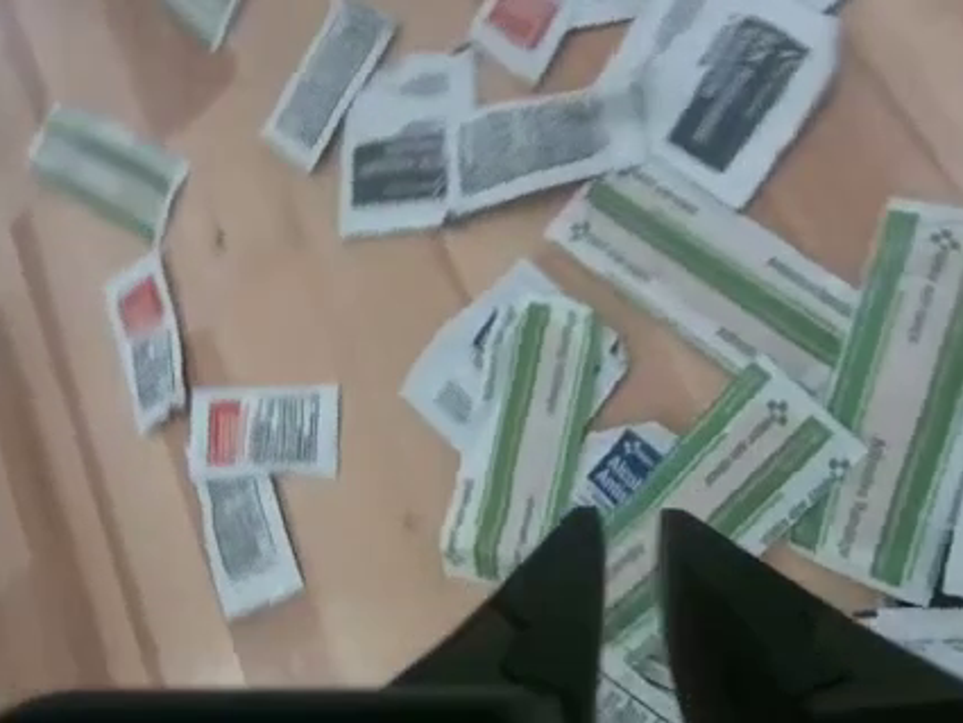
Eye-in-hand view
- how far in front of the tool tip is the green-striped packet located at (946, 293), along the approach
Answer in centimeters.
= 7.3
- up or down, tool frame, gripper line to the green-striped strip located at (794, 320), how far
Answer in centimeters. Positive means down.
= -1.3
- How far must the arm move sideways so the gripper is aligned with the green-striped strip located at (794, 320) in centimeters? Use signs: + is right.
= +4.6
- Would the hand remain short of the green-striped strip located at (794, 320) following a 4.8 cm forward move along its axis?
= yes
- To point the jaws dead-on at the green-striped packet located at (946, 293), how much should they move horizontally and vertically in the end effector's frame in centimeters? Positive means right and down.
= +7.7, -2.2
